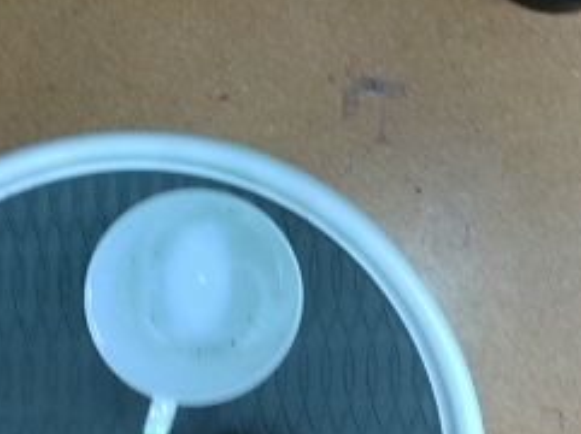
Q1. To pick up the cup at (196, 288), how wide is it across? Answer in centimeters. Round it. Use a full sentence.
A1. The cup at (196, 288) has a width of 7 centimeters.

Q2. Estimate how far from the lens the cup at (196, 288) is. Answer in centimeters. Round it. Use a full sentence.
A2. The camera is separated from the cup at (196, 288) by 32 centimeters.

